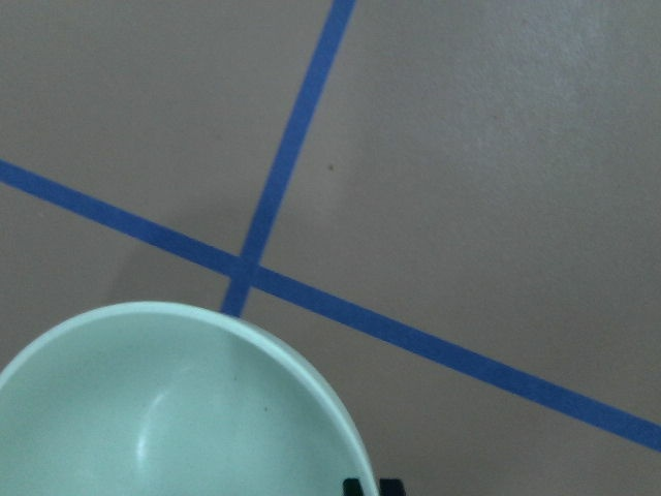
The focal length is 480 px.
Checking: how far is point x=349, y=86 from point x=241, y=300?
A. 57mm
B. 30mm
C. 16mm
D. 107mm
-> D
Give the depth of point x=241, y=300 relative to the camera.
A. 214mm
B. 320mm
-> A
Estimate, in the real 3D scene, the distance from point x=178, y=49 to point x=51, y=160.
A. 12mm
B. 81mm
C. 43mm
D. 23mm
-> B
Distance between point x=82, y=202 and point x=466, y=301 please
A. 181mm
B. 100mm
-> A
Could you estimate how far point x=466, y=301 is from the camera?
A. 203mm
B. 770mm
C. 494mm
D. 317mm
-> A
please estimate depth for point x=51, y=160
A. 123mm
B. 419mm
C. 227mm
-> C
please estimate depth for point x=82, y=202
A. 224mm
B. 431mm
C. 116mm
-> A
